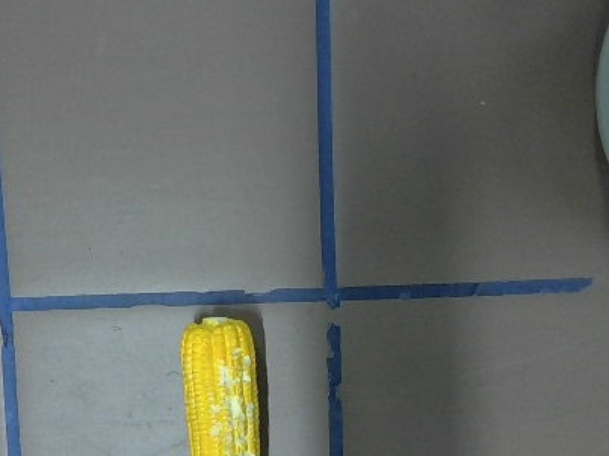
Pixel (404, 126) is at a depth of 508 millimeters.
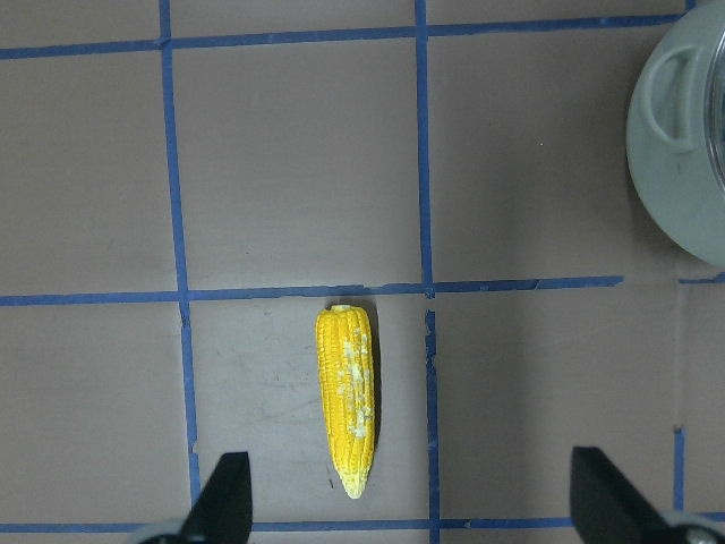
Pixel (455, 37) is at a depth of 486 millimeters.
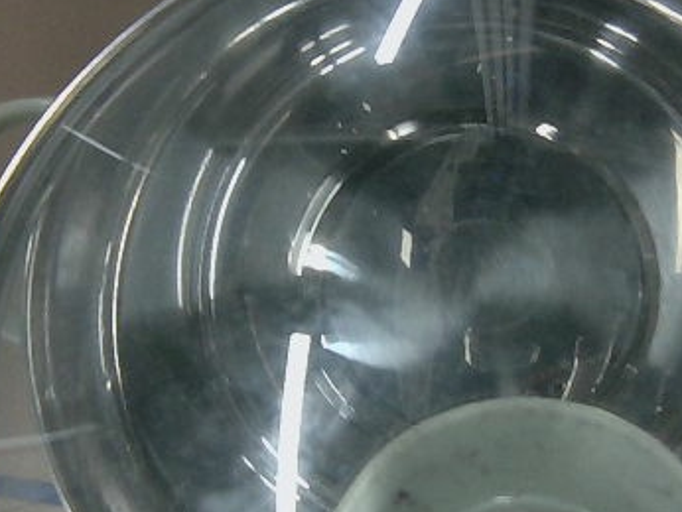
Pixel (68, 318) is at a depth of 220 millimeters.
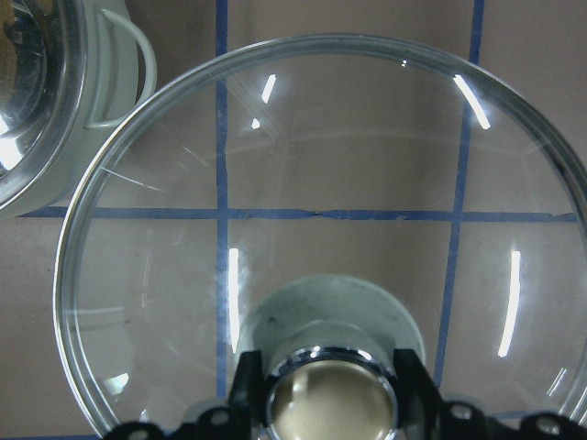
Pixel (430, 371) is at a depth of 470 millimeters.
